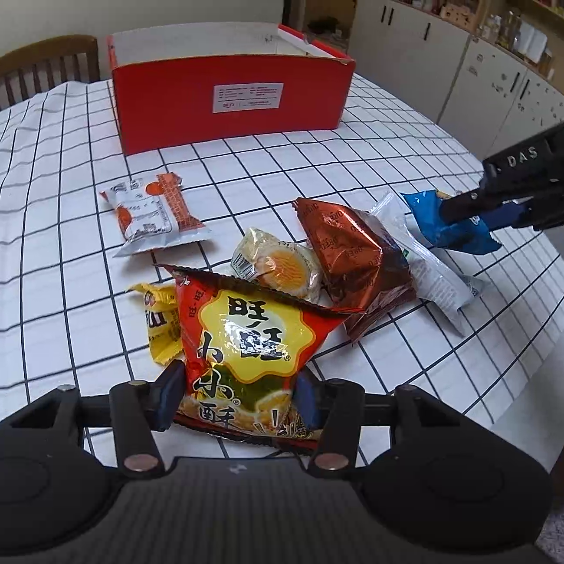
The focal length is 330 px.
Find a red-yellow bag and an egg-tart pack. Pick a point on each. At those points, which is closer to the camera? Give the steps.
Red-yellow bag: pixel (247, 347), depth: about 13.2 cm
Egg-tart pack: pixel (277, 269), depth: about 20.4 cm
Compare the depths: 13.2 < 20.4
Closer to the camera: red-yellow bag
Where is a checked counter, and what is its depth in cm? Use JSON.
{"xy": [24, 260], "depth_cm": 23.4}
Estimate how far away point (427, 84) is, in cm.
153.9
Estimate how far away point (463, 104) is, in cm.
137.9
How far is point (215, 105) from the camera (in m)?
0.303
